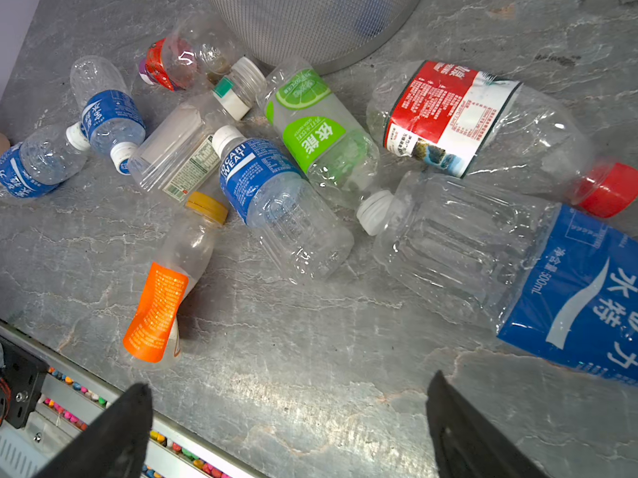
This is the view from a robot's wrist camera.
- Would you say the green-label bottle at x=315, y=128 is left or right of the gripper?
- Right.
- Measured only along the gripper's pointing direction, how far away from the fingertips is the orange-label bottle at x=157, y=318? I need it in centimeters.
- 15.0 cm ahead.
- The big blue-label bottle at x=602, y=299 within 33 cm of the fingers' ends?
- yes
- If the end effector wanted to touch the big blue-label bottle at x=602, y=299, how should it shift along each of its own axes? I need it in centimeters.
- Move the gripper 17.2 cm right, 2.9 cm down and 7.5 cm forward.
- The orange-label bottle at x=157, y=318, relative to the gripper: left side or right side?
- I'm going with left.
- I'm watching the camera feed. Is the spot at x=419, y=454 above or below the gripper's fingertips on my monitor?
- The spot at x=419, y=454 appears below the gripper's fingertips in the picture.
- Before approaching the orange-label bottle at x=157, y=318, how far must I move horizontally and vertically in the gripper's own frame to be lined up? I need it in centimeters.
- Aligning the claw with the orange-label bottle at x=157, y=318 in the gripper frame takes 11.0 cm left and 11.0 cm down.
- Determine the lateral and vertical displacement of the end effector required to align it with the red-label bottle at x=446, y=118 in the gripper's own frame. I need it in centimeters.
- Aligning the claw with the red-label bottle at x=446, y=118 in the gripper's frame takes 11.2 cm right and 4.3 cm up.
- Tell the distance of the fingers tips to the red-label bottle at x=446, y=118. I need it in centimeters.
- The gap is 20.5 cm.
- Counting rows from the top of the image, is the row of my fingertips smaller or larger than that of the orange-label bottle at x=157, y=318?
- The row number is larger for the fingertips.
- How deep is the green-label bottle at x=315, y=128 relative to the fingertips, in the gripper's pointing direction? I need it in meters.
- Roughly 0.199 m ahead of the tips.
